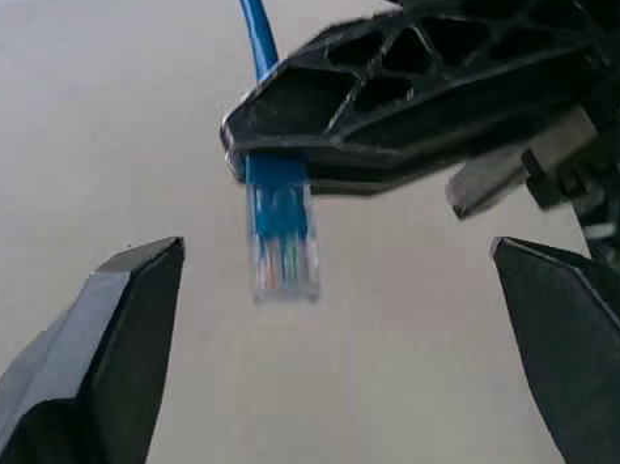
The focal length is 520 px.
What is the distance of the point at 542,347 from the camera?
0.282 ft

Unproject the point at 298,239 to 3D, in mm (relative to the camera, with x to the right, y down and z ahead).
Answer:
(-2, 1, 84)

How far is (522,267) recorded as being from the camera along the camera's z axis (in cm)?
9.4

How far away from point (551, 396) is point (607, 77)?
60 millimetres

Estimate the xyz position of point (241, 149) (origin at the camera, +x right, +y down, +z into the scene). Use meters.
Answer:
(-0.011, -0.014, 0.085)

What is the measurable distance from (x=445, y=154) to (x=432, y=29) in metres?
0.02

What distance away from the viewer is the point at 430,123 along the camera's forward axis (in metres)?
0.09

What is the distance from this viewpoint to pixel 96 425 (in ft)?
0.20

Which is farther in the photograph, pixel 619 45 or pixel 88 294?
pixel 619 45

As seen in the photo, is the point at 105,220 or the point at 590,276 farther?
the point at 105,220

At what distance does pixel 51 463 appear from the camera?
60 mm

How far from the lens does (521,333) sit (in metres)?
0.10

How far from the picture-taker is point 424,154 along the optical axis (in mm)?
94

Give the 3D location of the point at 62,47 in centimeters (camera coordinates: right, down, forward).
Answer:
(-12.1, -9.0, 24.6)

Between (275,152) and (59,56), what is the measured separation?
20.1cm

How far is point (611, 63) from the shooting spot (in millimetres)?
97

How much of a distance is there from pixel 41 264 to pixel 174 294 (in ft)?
0.24

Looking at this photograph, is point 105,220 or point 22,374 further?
point 105,220

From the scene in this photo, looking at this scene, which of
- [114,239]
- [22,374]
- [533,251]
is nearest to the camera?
[22,374]

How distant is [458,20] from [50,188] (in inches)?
5.54

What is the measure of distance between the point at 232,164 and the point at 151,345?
0.108ft

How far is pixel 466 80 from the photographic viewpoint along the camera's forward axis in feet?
0.29

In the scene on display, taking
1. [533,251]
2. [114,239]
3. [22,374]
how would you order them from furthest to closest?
[114,239] > [533,251] > [22,374]
